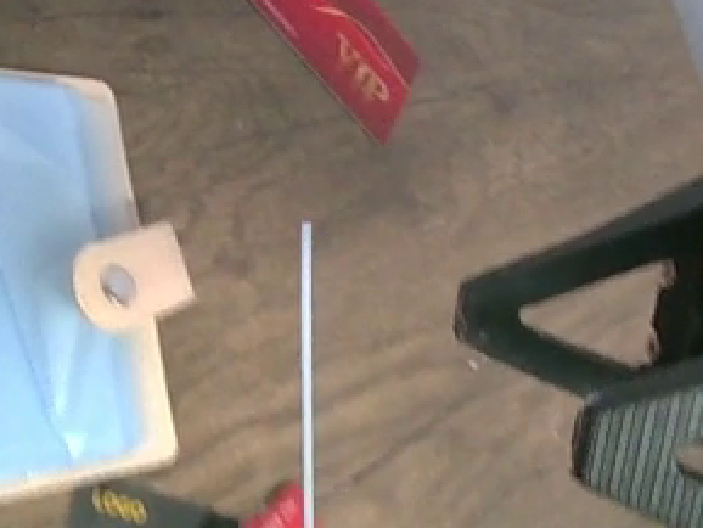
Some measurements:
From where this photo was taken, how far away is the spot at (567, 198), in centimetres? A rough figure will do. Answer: Around 45 cm.
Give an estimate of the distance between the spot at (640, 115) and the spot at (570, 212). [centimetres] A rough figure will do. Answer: Around 12 cm.
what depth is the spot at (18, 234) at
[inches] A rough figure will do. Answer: Around 9 in.
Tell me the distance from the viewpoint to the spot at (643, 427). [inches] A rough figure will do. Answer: Around 6 in.
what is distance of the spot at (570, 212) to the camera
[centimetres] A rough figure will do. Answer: Around 45 cm.
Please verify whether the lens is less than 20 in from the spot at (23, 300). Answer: Yes.
